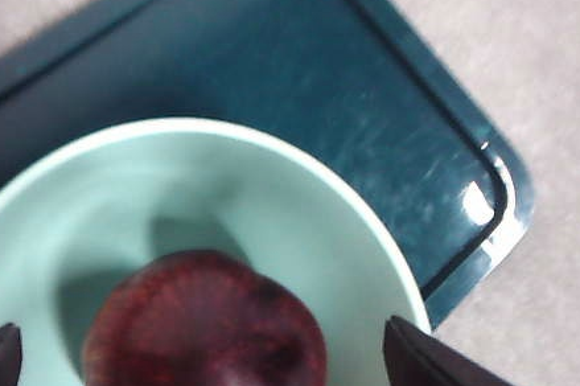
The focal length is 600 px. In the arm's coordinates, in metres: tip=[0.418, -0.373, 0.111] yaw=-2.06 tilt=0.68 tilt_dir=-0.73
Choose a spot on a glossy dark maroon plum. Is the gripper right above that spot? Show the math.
Glossy dark maroon plum: at (205, 356)
Going straight down, the gripper lands at: (195, 342)
Offset right in the image ≈ 0.003 m
Offset up in the image ≈ -0.003 m
Image right, in the arm's axes = (cos(yaw), sin(yaw)) = (cos(-2.06), sin(-2.06)) = (-0.470, -0.883)
Image up, in the arm's axes = (-sin(yaw), cos(yaw)) = (0.883, -0.470)
Move = offset right * image right + offset up * image up = 0.003 * (-0.470, -0.883) + (-0.003) * (0.883, -0.470) = (-0.004, -0.001) m
New position = tip + move = (0.418, -0.373) + (-0.004, -0.001) = (0.414, -0.374) m
Distance to move = sqrt((-0.004)^2 + (-0.001)^2) = 0.004 m
Lined up (within 0.02 m)? 0.004 < 0.02, so yes
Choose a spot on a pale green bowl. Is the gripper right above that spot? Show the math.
Pale green bowl: at (130, 194)
Going straight down, the gripper lands at: (195, 342)
Offset right in the image ≈ -0.014 m
Offset up in the image ≈ 0.046 m
Image right, in the arm's axes = (cos(yaw), sin(yaw)) = (cos(-2.06), sin(-2.06)) = (-0.470, -0.883)
Image up, in the arm's axes = (-sin(yaw), cos(yaw)) = (0.883, -0.470)
Move = offset right * image right + offset up * image up = -0.014 * (-0.470, -0.883) + 0.046 * (0.883, -0.470) = (0.047, -0.009) m
New position = tip + move = (0.418, -0.373) + (0.047, -0.009) = (0.465, -0.382) m
Distance to move = sqrt(0.047^2 + (-0.009)^2) = 0.048 m
Lined up (within 0.02 m)? 0.048 >= 0.02, so no
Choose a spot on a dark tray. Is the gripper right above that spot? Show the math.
Dark tray: at (258, 27)
Going straight down, the gripper lands at: (195, 342)
Offset right in the image ≈ 0.033 m
Offset up in the image ≈ 0.119 m
Image right, in the arm's axes = (cos(yaw), sin(yaw)) = (cos(-2.06), sin(-2.06)) = (-0.470, -0.883)
Image up, in the arm's axes = (-sin(yaw), cos(yaw)) = (0.883, -0.470)
Move = offset right * image right + offset up * image up = 0.033 * (-0.470, -0.883) + 0.119 * (0.883, -0.470) = (0.090, -0.085) m
New position = tip + move = (0.418, -0.373) + (0.090, -0.085) = (0.508, -0.458) m
Distance to move = sqrt(0.090^2 + (-0.085)^2) = 0.124 m
Lined up (within 0.02 m)? 0.124 >= 0.02, so no
